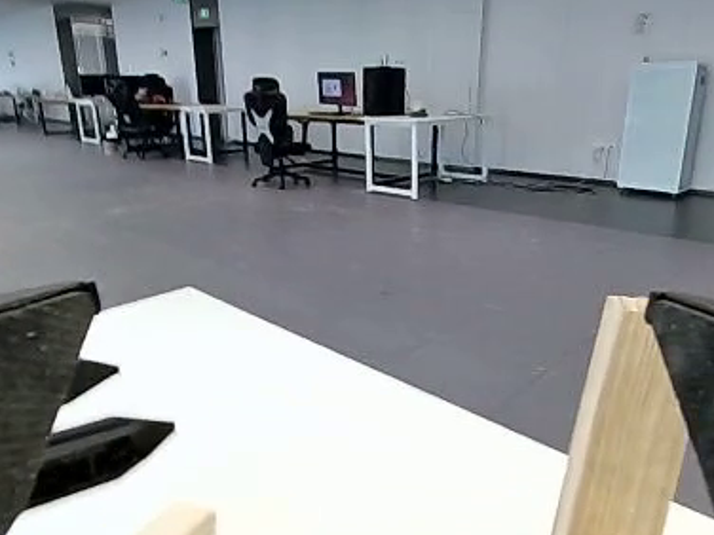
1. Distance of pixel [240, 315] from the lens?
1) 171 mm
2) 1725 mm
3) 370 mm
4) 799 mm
4) 799 mm
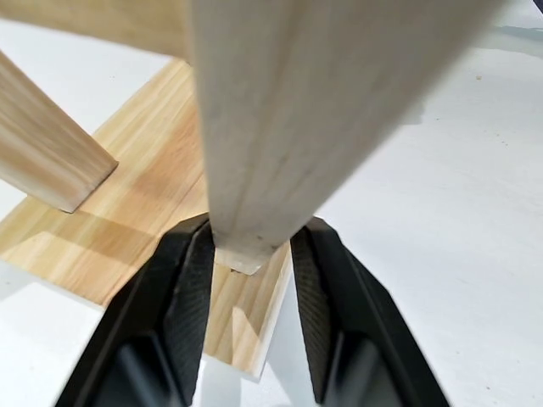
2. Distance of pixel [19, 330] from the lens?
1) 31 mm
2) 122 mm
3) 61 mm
2) 122 mm
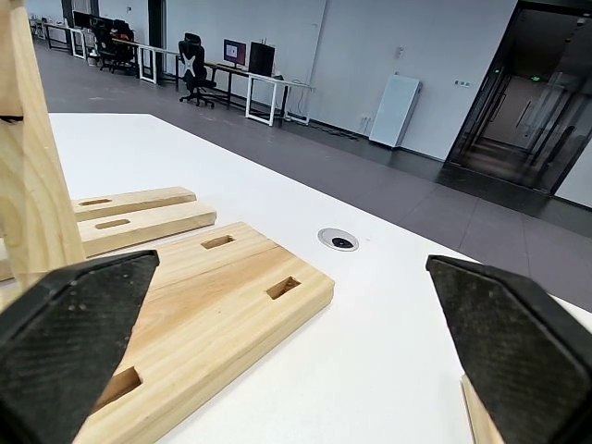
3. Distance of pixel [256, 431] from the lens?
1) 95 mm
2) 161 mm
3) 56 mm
2) 161 mm
